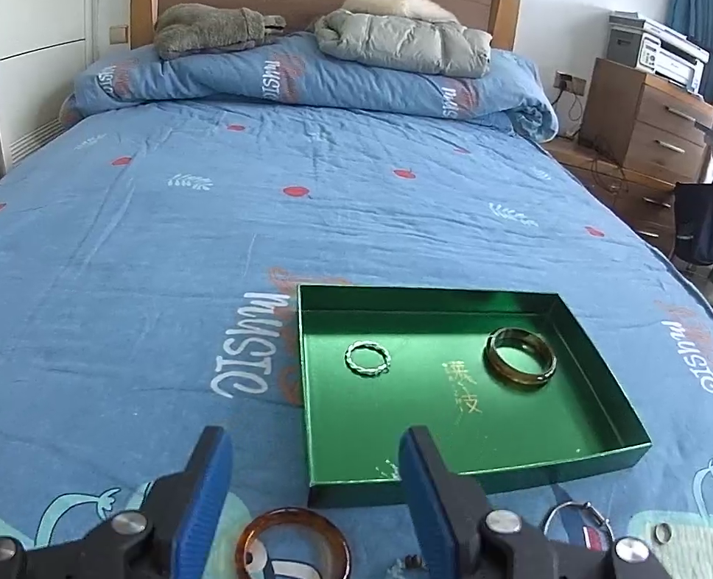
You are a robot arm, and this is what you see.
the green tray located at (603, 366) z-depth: 40.6 centimeters
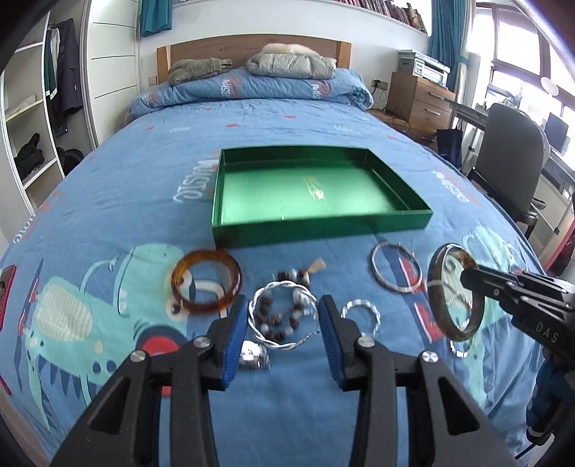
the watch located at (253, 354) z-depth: 16.9 centimeters
